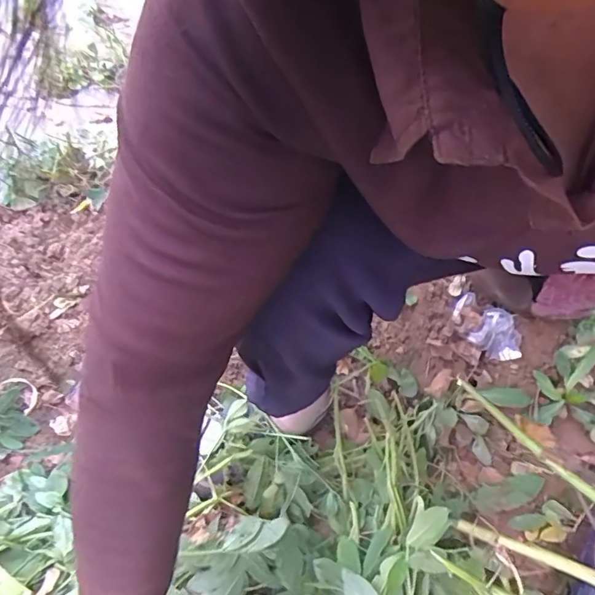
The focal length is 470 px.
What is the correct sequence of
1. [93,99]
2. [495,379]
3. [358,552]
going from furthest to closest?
[93,99] > [495,379] > [358,552]

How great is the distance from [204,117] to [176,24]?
0.128ft

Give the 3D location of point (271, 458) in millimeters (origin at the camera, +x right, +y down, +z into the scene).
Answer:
(-33, 205, 604)

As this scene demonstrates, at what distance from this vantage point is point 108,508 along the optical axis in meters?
0.309

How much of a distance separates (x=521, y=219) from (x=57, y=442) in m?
0.668

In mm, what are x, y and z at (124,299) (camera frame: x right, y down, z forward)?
(-103, 1, 280)

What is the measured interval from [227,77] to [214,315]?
133 mm

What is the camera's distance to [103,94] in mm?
1153

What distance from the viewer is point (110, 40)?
120.8 cm

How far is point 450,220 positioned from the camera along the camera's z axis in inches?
10.03

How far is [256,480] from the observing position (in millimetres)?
586

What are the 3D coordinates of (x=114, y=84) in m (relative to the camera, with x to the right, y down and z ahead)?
(-0.469, -0.544, 1.209)

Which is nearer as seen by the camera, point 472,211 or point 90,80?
point 472,211

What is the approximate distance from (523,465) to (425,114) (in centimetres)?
60.4

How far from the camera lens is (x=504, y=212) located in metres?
0.251

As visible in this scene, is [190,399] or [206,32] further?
[190,399]

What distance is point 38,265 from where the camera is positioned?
0.797 metres

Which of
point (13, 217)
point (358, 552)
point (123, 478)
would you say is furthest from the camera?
point (13, 217)

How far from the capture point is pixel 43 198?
93.1 centimetres

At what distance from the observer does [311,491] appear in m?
0.615

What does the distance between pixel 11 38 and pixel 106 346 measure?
1.570m

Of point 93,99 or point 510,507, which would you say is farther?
point 93,99

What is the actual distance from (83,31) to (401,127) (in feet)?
4.614
